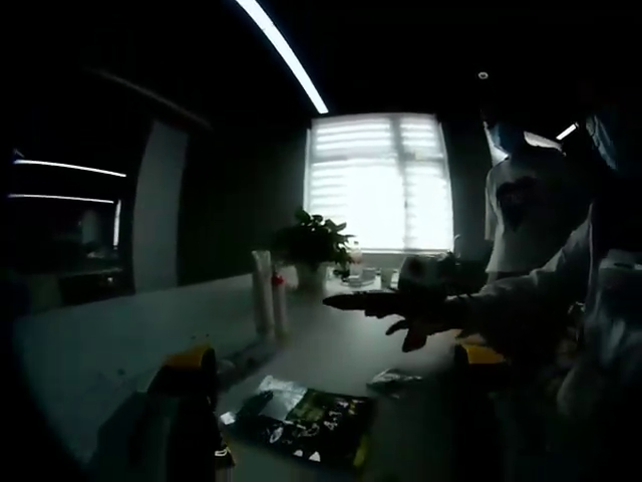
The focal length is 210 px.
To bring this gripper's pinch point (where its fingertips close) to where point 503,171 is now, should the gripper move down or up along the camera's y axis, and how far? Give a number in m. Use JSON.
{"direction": "up", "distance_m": 0.345}

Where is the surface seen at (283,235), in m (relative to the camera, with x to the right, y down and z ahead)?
(-0.227, -0.086, 1.018)

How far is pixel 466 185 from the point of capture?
6.864 feet

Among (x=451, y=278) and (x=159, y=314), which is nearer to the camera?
(x=451, y=278)

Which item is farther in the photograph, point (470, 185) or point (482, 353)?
point (470, 185)

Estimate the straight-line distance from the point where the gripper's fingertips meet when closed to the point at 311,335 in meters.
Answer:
0.35

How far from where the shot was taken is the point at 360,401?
0.740ft

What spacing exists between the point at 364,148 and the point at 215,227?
220.2cm

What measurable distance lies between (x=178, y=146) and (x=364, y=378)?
322.2 centimetres

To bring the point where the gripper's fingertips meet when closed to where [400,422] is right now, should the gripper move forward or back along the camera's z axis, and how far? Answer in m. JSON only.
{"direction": "forward", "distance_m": 0.054}

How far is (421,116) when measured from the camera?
2249 mm

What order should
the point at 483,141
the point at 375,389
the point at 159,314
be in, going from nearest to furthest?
the point at 375,389 → the point at 159,314 → the point at 483,141

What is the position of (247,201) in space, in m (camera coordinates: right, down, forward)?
(-1.009, -0.631, 2.409)

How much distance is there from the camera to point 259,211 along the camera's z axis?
92.96 inches

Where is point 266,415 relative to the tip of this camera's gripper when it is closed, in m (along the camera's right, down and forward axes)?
(-0.072, 0.138, 0.063)

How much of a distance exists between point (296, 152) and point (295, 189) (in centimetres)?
52.0

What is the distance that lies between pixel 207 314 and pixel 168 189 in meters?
2.55

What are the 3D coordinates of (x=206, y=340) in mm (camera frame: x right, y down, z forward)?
(-259, 183, 365)

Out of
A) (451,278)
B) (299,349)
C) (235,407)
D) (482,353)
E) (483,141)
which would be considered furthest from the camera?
(483,141)

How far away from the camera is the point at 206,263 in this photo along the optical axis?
2.57 metres

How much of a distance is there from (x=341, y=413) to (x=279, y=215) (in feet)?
8.15

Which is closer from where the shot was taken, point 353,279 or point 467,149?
point 353,279

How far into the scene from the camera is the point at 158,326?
0.38 m

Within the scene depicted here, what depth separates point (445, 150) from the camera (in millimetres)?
2156

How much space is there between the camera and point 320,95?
185.0 centimetres

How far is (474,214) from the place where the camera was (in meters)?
2.07

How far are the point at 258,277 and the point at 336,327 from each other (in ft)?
0.78
